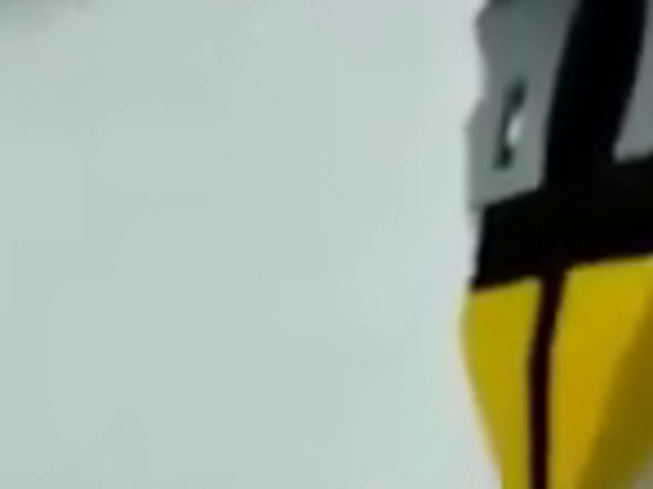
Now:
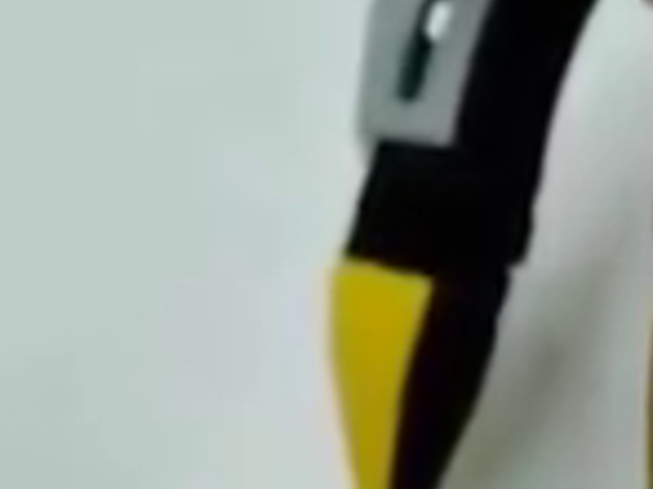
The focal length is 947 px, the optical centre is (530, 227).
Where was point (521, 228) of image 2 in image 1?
moved
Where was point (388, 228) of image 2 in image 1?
moved
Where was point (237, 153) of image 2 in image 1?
[352, 271]
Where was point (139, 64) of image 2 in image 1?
[261, 194]
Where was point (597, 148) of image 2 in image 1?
hidden
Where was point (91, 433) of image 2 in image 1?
out of view
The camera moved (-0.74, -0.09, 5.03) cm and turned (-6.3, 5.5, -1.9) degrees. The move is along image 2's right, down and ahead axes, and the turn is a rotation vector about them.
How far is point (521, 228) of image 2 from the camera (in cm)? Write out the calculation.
In image 1: it moved, so can't triangulate
Depth by eye ≈ 16.8 cm
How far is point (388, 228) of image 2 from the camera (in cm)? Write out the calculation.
In image 1: it moved, so can't triangulate
Depth by eye ≈ 15.6 cm
